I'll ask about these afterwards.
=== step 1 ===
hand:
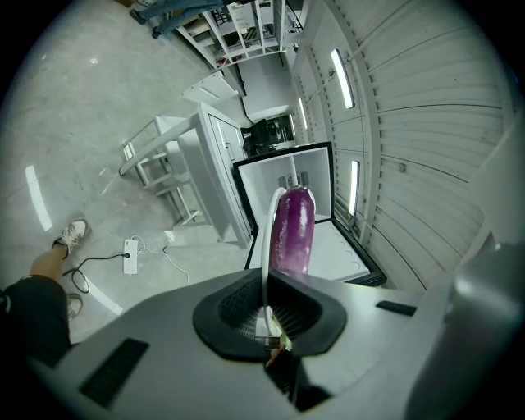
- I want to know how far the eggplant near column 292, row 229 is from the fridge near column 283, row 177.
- 2.2 ft
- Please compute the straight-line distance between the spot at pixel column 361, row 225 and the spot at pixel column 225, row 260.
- 10.4 ft
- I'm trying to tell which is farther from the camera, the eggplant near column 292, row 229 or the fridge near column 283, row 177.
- The fridge
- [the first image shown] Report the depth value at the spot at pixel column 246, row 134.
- 7.7 ft
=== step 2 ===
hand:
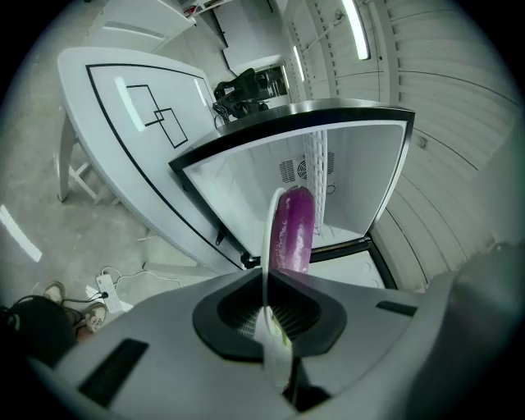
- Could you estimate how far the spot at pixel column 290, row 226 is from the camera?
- 0.4 ft
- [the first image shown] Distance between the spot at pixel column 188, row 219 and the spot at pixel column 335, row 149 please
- 13.1 ft
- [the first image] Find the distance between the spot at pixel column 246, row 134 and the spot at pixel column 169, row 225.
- 7.4 ft
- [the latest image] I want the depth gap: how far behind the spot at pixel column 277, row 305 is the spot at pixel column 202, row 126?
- 0.8 ft
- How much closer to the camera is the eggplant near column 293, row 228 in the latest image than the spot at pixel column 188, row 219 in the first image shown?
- 3.1 ft
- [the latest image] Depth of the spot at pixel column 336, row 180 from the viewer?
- 1.3 ft
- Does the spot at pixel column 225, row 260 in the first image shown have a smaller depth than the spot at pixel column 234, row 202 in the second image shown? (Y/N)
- N
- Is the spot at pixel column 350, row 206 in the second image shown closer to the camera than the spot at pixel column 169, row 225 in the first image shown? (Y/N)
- Y
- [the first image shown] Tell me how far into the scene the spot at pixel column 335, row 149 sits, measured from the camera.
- 10.3 ft
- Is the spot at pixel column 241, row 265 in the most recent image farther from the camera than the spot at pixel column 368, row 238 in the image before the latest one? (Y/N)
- N
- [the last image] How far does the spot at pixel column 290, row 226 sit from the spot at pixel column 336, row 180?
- 1.3 ft
